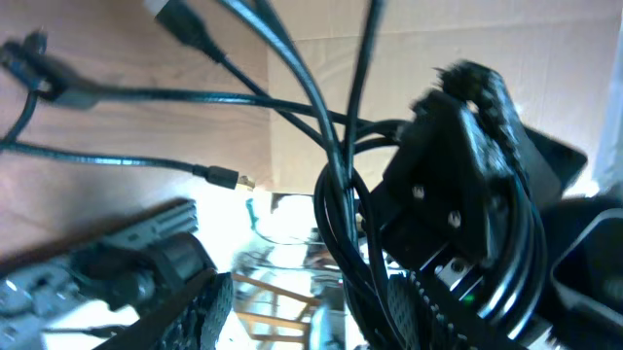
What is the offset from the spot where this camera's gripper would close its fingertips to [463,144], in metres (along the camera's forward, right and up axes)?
(0.011, 0.052, 0.044)

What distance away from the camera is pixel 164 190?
516mm

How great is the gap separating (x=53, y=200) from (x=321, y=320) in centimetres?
167.2

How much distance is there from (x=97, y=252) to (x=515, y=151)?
1.386ft

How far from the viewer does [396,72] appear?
773mm

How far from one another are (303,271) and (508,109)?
2.862 meters

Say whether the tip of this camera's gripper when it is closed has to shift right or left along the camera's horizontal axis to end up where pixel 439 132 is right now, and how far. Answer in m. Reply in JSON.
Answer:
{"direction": "right", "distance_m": 0.047}

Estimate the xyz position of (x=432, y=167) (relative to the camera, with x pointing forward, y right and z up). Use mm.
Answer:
(139, 52, 3)

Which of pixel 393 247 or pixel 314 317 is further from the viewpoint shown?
pixel 314 317

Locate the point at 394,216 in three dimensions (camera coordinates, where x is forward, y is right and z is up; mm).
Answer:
(167, 43, -22)

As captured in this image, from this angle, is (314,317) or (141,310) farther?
(314,317)

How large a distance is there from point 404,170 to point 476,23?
73.2cm

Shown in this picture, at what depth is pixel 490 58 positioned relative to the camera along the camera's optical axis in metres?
0.716

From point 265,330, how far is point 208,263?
2048mm

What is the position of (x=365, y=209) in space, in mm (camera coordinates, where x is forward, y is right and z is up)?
(152, 25, -16)

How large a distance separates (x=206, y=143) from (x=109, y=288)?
34.1 centimetres

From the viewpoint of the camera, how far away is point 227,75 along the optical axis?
66.9 cm

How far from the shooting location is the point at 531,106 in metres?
0.714

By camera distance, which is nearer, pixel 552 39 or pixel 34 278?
pixel 34 278

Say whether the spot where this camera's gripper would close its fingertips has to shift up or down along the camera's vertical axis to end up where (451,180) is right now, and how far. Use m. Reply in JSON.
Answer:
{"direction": "up", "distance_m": 0.032}

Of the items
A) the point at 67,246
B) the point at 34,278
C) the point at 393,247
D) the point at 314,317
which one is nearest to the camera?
the point at 393,247

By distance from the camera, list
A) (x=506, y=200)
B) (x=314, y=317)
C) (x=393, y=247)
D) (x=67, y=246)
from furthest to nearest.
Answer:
(x=314, y=317)
(x=67, y=246)
(x=393, y=247)
(x=506, y=200)

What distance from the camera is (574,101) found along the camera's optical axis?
690mm

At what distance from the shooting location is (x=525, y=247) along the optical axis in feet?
0.388

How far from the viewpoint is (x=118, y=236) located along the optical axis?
1.327ft

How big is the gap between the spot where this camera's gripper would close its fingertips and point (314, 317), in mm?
1844

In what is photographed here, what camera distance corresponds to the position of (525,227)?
11.9 cm
